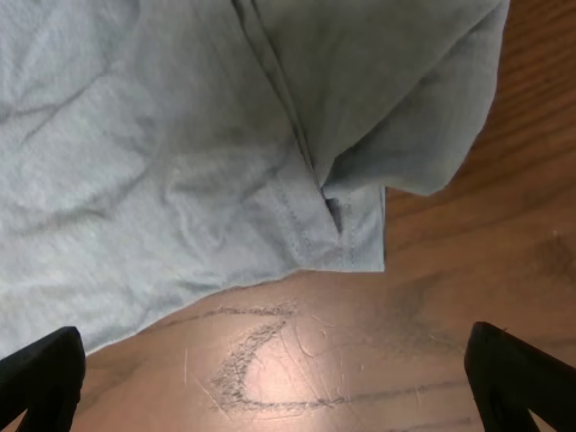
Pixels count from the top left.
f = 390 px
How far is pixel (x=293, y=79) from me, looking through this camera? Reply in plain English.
The distance between the lens and pixel (x=293, y=79) is 182mm.
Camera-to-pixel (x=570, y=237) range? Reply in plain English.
Pixel (x=570, y=237) is at a depth of 180mm.
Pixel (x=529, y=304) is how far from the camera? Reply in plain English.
In camera coordinates, pixel (x=529, y=304) has a depth of 185mm.
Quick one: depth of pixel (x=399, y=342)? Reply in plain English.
From the lens, pixel (x=399, y=342) is about 192mm away.
